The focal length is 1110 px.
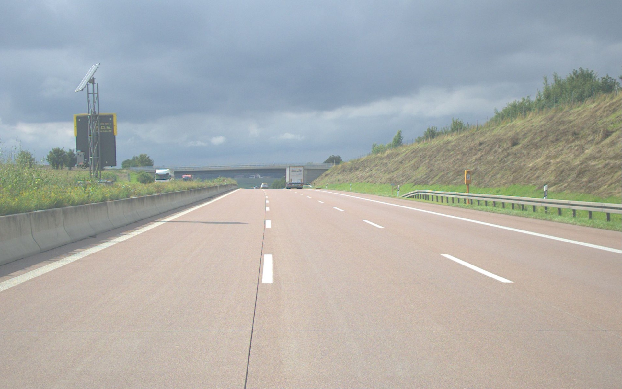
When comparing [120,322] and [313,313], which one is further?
[313,313]

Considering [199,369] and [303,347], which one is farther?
[303,347]

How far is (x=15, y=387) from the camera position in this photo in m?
8.01

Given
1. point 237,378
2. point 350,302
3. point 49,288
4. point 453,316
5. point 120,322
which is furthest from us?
point 49,288

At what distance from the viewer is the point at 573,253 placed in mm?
22093

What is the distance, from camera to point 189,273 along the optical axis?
17205 millimetres

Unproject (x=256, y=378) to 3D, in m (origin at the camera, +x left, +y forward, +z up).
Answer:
(0.40, 8.29, -1.39)

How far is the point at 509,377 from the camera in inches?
333

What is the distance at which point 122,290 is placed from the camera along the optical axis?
14.6 m

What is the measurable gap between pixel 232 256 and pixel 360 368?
39.4 ft

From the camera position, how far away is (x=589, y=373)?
8.74m

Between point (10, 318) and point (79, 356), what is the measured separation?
2.77m

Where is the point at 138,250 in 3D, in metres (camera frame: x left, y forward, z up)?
(3.47, 22.60, -1.21)

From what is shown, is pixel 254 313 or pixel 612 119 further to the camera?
pixel 612 119

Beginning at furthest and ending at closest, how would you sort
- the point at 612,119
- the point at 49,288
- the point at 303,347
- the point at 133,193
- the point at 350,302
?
the point at 612,119 > the point at 133,193 > the point at 49,288 > the point at 350,302 > the point at 303,347

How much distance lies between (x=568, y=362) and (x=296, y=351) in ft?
7.55

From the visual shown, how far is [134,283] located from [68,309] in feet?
10.5

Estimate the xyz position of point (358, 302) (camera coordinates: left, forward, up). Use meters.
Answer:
(-0.59, 13.34, -1.34)

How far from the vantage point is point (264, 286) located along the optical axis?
50.3 feet

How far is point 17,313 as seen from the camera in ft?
40.3

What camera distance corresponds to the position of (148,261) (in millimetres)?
19528

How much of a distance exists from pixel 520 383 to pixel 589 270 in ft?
34.3

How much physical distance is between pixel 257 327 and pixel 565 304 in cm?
426
